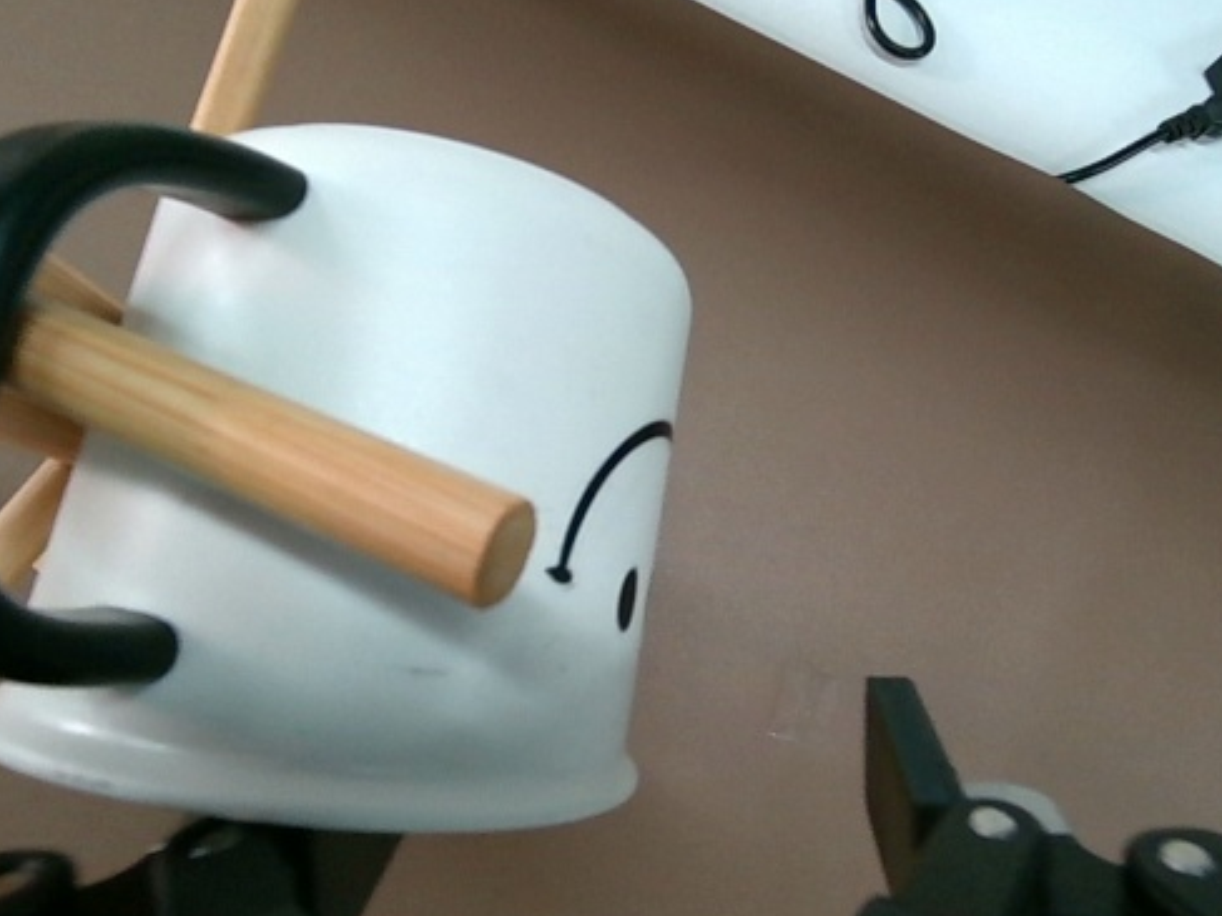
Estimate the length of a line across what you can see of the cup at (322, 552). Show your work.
True size ≈ 8.9 cm
Edges: (292, 821), (372, 128)
Size in pixels = √((372 − 292)² + (821 − 128)²) = 698 px
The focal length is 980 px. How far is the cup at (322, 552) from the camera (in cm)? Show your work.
Distance from the camera = focal length × true size ÷ size in pixels = 980 × 8.9 ÷ 698 = 12.5 cm
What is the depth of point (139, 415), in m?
0.090
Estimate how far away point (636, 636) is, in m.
0.151
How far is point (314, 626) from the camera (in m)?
0.116
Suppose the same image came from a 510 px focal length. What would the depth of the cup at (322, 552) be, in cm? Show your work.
Distance from the camera = focal length × true size ÷ size in pixels = 510 × 8.9 ÷ 698 = 6.5 cm
